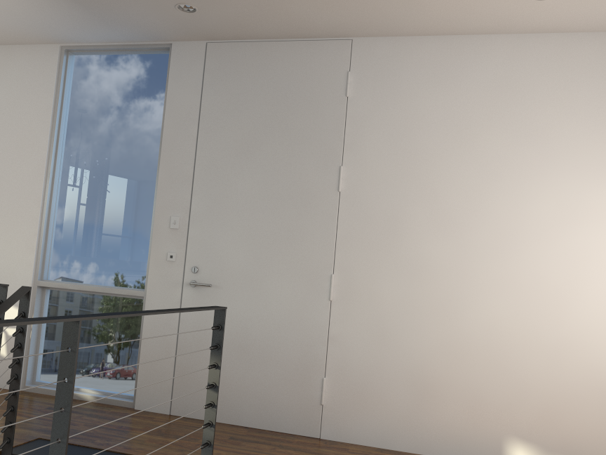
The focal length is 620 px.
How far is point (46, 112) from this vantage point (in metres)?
3.99

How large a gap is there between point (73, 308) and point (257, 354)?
1289 millimetres

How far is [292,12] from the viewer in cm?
322

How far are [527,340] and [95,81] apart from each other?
3.00 metres

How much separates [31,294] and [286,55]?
216 cm

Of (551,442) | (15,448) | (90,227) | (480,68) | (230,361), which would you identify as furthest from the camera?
(90,227)

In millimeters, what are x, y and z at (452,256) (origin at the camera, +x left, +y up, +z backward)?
(-772, -151, -3210)

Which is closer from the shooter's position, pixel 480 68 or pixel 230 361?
pixel 480 68

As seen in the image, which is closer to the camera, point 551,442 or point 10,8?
point 551,442

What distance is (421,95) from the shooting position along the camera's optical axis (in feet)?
10.9

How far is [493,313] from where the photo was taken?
3128 millimetres

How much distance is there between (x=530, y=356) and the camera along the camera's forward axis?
3.06 metres

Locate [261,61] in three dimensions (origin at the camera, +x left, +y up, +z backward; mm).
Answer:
(242, 962, -3608)

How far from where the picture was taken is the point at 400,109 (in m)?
3.36

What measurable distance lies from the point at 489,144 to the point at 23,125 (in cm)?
290

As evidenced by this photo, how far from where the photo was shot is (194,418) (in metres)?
3.52

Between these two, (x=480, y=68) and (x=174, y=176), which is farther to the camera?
(x=174, y=176)

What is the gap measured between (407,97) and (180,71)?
4.53ft

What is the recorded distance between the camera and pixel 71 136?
158 inches

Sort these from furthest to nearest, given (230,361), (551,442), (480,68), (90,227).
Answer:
(90,227), (230,361), (480,68), (551,442)

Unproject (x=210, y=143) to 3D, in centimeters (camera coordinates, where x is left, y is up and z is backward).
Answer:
(54, 49, -365)

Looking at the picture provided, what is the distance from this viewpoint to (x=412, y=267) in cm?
326

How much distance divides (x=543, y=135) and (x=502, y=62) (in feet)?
1.45
